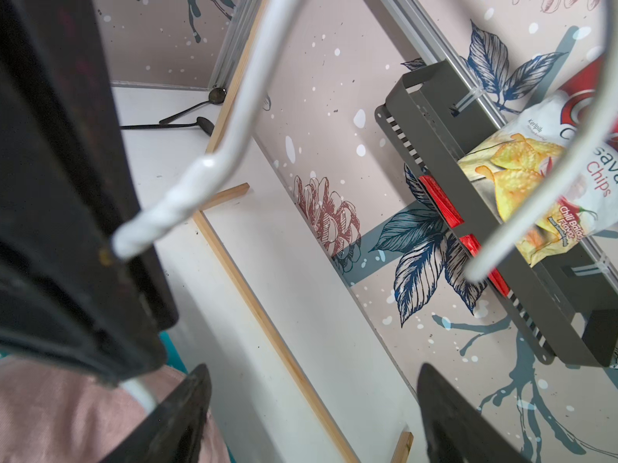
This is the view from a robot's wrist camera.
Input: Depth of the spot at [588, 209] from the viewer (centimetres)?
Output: It's roughly 30.0 centimetres from the lens.
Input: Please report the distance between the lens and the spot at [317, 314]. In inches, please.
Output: About 22.0 inches.
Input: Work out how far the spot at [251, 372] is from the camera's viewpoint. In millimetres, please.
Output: About 431 millimetres.
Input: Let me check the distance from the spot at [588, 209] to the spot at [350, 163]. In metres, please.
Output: approx 0.396 metres
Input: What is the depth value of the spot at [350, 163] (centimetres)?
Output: It's about 59.7 centimetres away.
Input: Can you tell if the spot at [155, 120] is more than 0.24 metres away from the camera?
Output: yes
